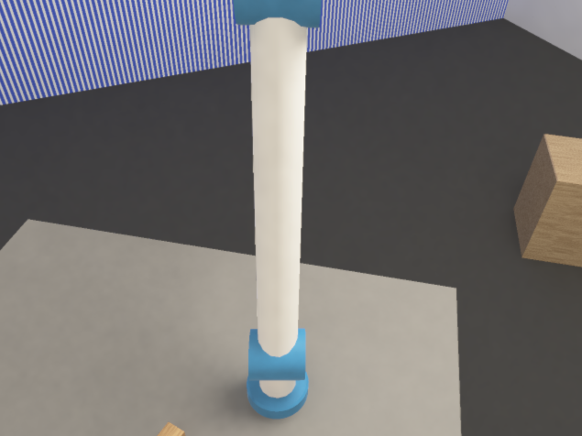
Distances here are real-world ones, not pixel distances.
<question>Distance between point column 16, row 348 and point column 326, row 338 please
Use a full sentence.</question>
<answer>The vector from point column 16, row 348 to point column 326, row 338 has a length of 0.592 m.</answer>
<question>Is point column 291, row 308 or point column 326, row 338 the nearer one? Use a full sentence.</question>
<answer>From the camera's viewpoint, the closer of point column 291, row 308 and point column 326, row 338 is point column 291, row 308.</answer>
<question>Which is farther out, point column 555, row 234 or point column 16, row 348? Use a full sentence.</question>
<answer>In terms of distance to the camera, between point column 555, row 234 and point column 16, row 348 the larger belongs to point column 555, row 234.</answer>
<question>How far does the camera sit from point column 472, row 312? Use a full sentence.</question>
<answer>Point column 472, row 312 has a depth from the camera of 1.967 m.</answer>
